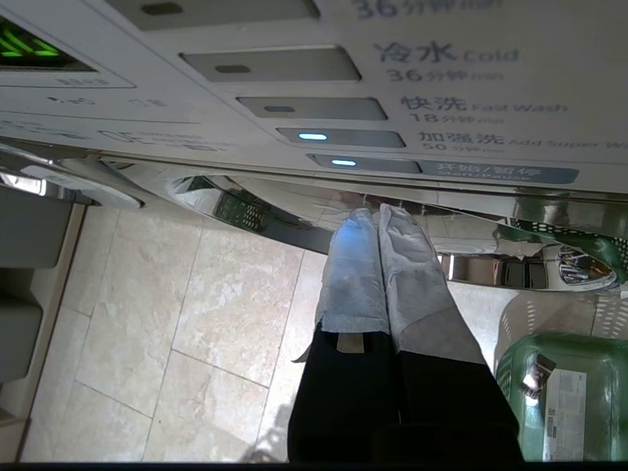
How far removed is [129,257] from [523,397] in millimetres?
1171

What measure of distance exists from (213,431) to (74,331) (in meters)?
0.62

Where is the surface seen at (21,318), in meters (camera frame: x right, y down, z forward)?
(-0.915, 0.259, 1.369)

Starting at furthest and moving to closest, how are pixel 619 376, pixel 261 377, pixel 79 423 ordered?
pixel 79 423 > pixel 261 377 > pixel 619 376

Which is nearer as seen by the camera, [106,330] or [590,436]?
[590,436]

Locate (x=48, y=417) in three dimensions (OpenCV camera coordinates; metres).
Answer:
(-0.864, 0.594, 1.416)

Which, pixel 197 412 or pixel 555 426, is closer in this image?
pixel 555 426

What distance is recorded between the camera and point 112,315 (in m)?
1.36

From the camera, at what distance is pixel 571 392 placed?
2.681 feet

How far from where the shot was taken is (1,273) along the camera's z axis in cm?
144.5

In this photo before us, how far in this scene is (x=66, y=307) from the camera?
4.777 ft

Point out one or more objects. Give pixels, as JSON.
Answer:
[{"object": "lit start button", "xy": [366, 163]}]

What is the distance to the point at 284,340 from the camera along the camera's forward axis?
1099 millimetres

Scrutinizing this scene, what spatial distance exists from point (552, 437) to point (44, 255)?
149.4 centimetres

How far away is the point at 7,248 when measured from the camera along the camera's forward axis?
4.173 ft

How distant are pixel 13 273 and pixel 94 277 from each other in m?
0.28

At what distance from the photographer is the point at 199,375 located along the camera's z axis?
1.19 metres

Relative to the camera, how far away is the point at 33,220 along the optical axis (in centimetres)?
132.6
